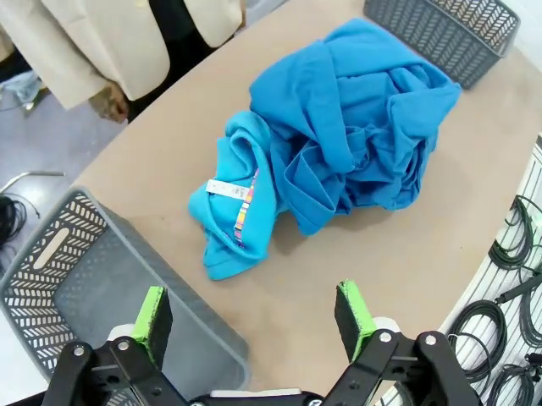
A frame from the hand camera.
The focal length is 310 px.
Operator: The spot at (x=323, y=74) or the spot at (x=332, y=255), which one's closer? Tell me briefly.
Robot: Closer: the spot at (x=323, y=74)
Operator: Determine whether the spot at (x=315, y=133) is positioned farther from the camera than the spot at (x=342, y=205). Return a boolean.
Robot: false
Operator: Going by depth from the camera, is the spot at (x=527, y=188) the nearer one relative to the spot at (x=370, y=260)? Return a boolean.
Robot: false
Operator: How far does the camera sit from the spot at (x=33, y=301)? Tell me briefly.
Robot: It's roughly 34.6 centimeters from the lens.
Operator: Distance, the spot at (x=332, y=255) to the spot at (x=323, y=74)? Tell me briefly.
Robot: Around 24.3 centimeters, point to point.
